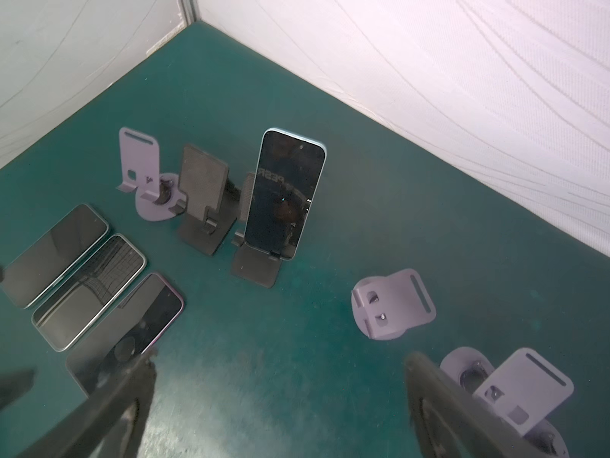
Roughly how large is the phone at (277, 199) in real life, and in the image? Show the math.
Actual size: about 14.4 cm
Edge pixels: (262, 251), (298, 135)
Size in the image = sqrt((298 - 262)^2 + (251 - 135)^2) = 121 px
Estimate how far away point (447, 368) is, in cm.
34.6
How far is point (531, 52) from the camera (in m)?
0.321
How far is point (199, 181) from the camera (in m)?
0.333
